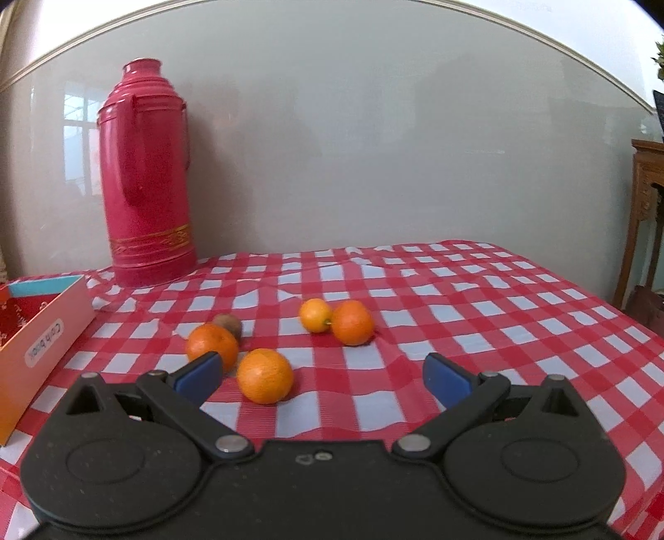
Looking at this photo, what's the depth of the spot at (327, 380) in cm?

21.6 cm

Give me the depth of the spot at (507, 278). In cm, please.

38.5 cm

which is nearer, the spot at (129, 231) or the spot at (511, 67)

The spot at (129, 231)

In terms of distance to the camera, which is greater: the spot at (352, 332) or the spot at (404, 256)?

The spot at (404, 256)

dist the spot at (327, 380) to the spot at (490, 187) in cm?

55.2 cm

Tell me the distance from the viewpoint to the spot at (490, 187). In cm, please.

55.4 cm

